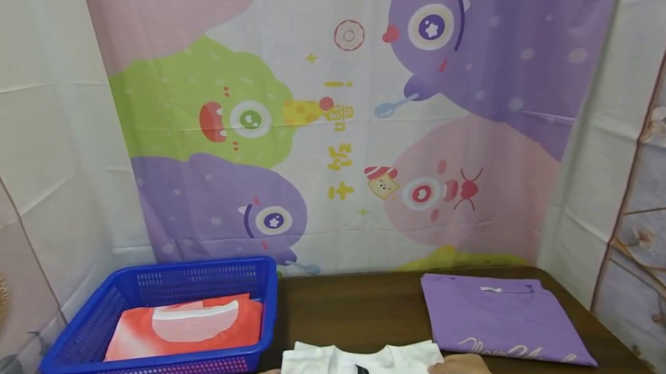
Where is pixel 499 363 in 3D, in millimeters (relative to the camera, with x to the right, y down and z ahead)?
(300, 353, 620)

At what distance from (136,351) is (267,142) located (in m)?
0.494

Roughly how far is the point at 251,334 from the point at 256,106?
49.1cm

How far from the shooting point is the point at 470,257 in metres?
0.889

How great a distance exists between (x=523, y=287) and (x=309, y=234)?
0.496 m

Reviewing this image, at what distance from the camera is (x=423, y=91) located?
26.19 inches

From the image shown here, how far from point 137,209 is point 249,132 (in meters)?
0.291

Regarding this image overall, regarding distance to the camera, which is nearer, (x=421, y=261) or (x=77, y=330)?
(x=77, y=330)

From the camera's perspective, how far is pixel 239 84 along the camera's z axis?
63.4cm

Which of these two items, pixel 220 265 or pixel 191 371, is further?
pixel 220 265

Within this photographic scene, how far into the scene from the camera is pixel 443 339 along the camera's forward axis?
0.625 meters

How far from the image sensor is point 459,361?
20.17 inches

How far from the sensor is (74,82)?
57.1 centimetres

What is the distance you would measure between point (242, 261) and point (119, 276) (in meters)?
0.249

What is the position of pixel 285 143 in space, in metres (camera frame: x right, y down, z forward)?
(-0.099, -0.101, 0.696)

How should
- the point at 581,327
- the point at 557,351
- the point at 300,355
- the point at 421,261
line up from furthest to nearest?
the point at 421,261, the point at 581,327, the point at 557,351, the point at 300,355

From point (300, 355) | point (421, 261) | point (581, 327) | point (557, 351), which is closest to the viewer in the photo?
point (300, 355)

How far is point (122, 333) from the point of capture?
2.101 ft

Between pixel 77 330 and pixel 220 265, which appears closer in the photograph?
pixel 77 330

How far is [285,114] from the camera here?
66.8cm

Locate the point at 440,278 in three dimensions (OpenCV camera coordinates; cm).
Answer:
(24.5, 23.2, 77.7)

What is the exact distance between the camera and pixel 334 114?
0.683 metres

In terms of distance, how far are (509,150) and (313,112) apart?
0.438 meters
